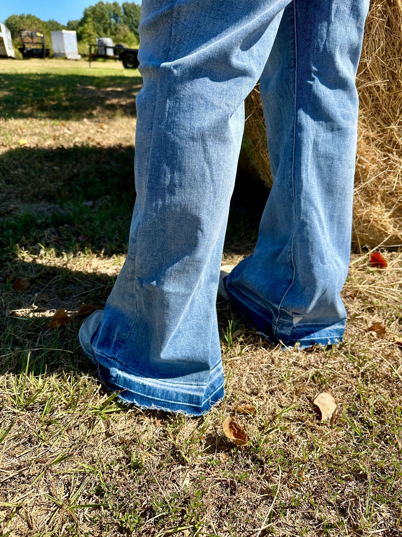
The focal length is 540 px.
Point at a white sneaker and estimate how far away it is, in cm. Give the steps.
Location: (89, 332)
Opposite edges: (84, 354), (96, 310)
Span in pixels = √((96 - 84)² + (354 - 310)²) = 46 px
True span ≈ 6.7 cm
Depth = focal length × true span / span in pixels = 540 × 6.7 / 46 = 78.7 cm
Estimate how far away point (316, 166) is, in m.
0.725
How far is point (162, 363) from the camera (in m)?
0.675
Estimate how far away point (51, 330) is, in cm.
83.8
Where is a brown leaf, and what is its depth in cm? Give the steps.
Location: (326, 407)
Opposite edges: (322, 392), (331, 425)
Span in pixels = √((331 - 322)² + (425 - 392)²) = 34 px
True span ≈ 4.6 cm
Depth = focal length × true span / span in pixels = 540 × 4.6 / 34 = 73.1 cm
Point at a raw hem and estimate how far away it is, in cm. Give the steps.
Location: (286, 340)
Opposite edges: (229, 299), (338, 344)
Span in pixels = √((338 - 229)² + (344 - 299)²) = 118 px
True span ≈ 18.0 cm
Depth = focal length × true span / span in pixels = 540 × 18.0 / 118 = 82.4 cm
